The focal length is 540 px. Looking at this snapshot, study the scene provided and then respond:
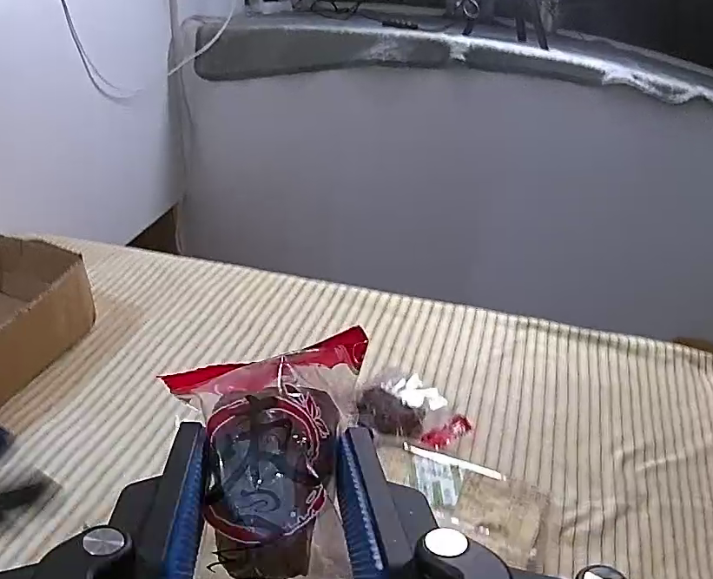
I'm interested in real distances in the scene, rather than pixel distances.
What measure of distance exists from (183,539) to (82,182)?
0.700 metres

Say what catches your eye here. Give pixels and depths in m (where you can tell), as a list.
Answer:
- cracker packet (489,501): 0.254 m
- clear-and-red wrapped chocolate cake (268,494)
- striped tabletop (611,450): 0.325 m

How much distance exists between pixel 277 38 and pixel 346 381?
2.531ft

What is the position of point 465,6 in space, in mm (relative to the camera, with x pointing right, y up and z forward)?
(187, 445, 756)

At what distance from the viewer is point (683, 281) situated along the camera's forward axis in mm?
818

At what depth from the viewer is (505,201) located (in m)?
0.829

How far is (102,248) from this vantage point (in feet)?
1.669

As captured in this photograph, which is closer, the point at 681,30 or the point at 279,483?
the point at 279,483

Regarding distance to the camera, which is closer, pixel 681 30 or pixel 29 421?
pixel 29 421

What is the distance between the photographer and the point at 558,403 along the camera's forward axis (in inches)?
14.33

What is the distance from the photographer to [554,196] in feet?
2.645

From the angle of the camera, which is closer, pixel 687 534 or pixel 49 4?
pixel 687 534

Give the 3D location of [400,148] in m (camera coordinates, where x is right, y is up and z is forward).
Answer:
(0.073, 0.221, 0.824)

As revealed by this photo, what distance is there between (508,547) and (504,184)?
673 millimetres

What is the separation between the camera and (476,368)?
0.392 m

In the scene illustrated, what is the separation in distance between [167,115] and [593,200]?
718 millimetres

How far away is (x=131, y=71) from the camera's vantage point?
0.713 metres

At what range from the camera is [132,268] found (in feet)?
1.571
